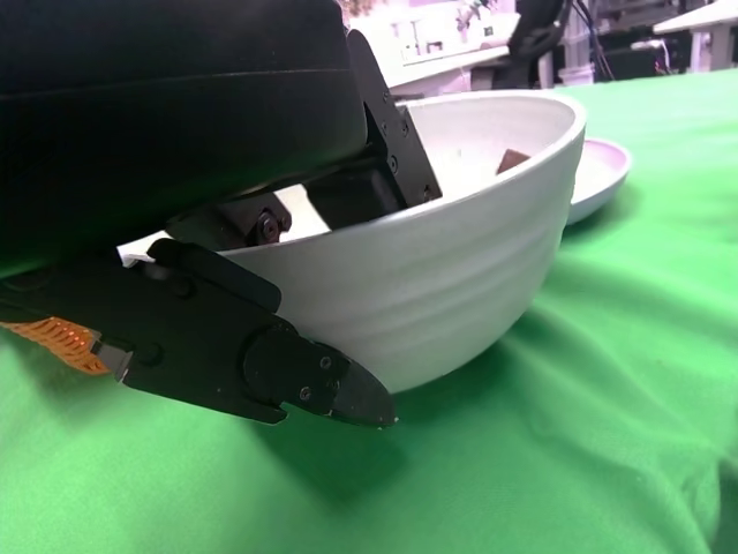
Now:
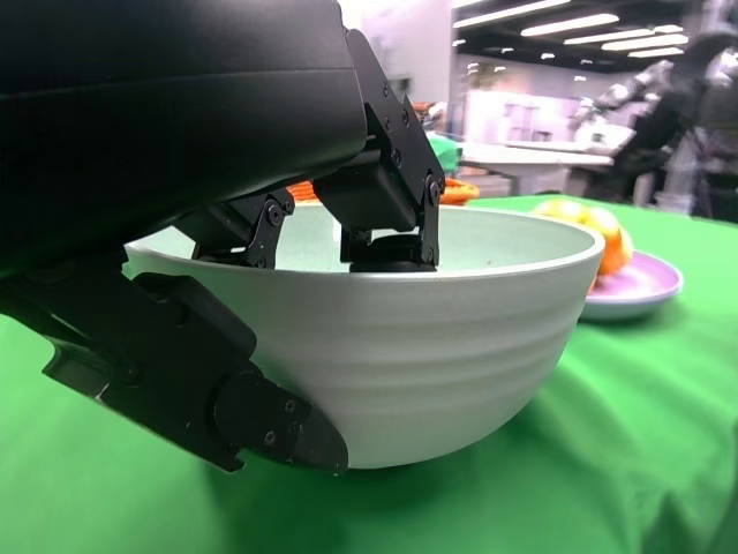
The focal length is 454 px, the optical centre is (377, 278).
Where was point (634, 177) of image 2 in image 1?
[535, 60]
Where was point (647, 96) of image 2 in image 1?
out of view
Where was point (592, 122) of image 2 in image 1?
[479, 17]
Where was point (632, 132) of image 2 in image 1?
[518, 15]
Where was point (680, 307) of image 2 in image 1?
[633, 188]
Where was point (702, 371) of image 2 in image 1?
[684, 258]
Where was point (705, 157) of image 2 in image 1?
[594, 22]
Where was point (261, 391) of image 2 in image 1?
on the gripper
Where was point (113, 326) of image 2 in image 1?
on the gripper
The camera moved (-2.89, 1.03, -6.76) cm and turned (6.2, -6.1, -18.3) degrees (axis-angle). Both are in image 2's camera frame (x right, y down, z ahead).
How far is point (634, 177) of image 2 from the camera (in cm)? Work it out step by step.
In image 1: (535, 60)
Lens distortion: small
Without the rotation = (535, 60) rotated by (-6.2, 6.1, 18.3) degrees = (638, 175)
Shift in x = 638 - 634 = 4 px, too small to triangulate
Depth by eye ~ 193.7 cm
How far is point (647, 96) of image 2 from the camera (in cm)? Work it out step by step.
In image 1: out of view, so can't triangulate
Depth by eye ~ 213.2 cm
